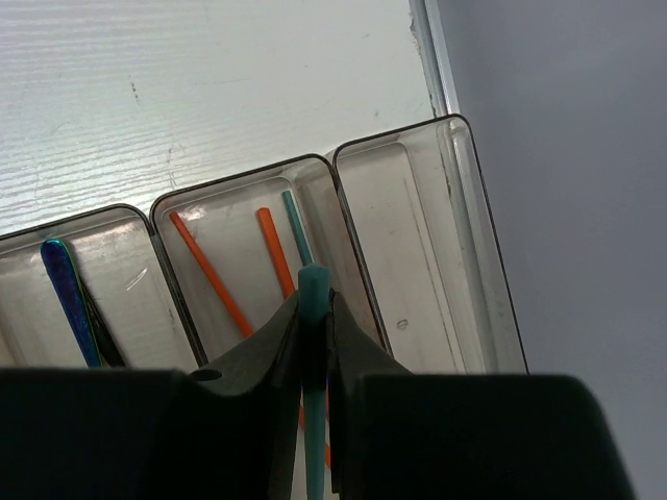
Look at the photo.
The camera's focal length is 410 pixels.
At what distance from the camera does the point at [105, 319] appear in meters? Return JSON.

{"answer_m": 0.202}

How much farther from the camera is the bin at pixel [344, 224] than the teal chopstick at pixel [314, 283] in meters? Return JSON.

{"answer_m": 0.127}

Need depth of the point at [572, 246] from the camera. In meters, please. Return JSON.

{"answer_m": 0.263}

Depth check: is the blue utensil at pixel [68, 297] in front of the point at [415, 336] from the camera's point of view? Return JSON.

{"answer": true}

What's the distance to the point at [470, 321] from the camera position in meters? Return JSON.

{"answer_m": 0.286}

